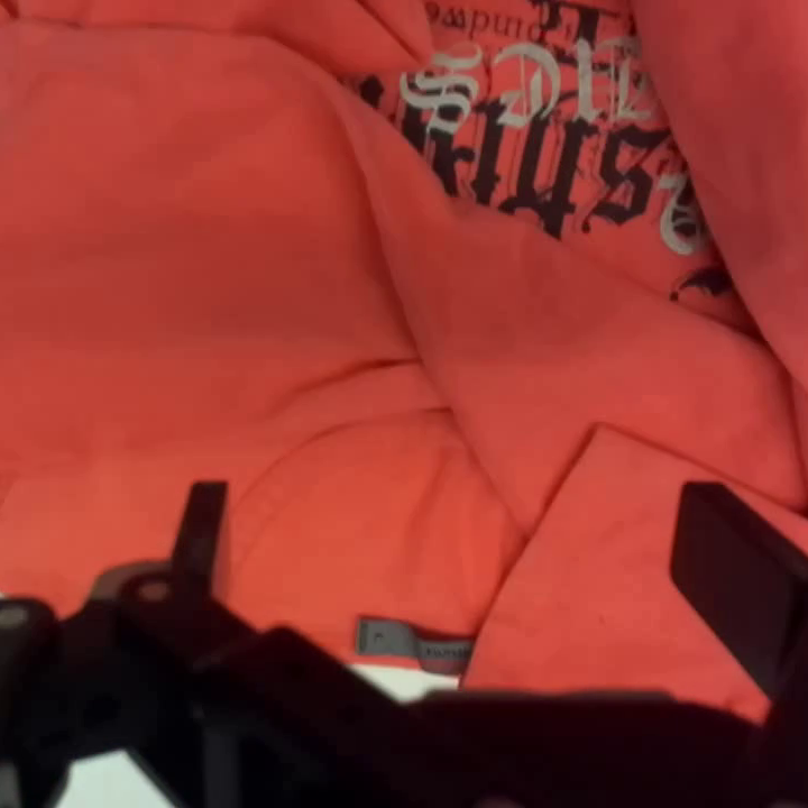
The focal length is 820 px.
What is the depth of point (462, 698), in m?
0.098
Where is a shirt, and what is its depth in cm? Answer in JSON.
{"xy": [171, 225], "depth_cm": 25.4}
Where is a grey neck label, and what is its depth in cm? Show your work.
Position in the image: (389, 639)
Edge pixels: (356, 633), (470, 659)
Apparent size = √((470 − 356)² + (659 − 633)²) = 117 px
Actual size ≈ 4.1 cm
Depth = focal length × actual size ÷ apparent size = 820 × 4.1 ÷ 117 = 28.7 cm
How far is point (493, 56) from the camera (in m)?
0.252
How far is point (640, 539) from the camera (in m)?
0.272
